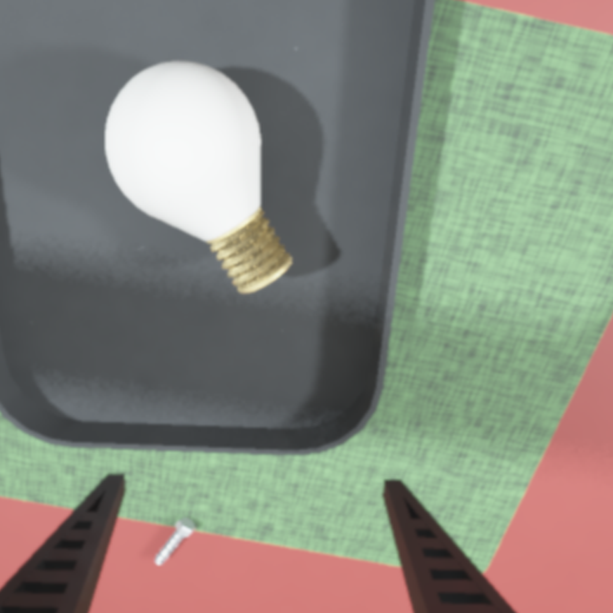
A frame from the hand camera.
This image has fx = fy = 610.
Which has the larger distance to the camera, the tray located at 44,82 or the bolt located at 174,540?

The bolt

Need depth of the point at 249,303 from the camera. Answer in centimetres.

28.3 cm

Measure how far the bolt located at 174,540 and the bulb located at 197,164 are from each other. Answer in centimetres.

21.9 cm

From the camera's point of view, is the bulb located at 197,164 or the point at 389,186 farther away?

The point at 389,186

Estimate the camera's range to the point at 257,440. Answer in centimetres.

29.7 cm

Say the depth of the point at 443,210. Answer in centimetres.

27.6 cm

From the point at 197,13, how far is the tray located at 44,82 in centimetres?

6.7 cm

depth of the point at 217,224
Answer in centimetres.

22.5 cm

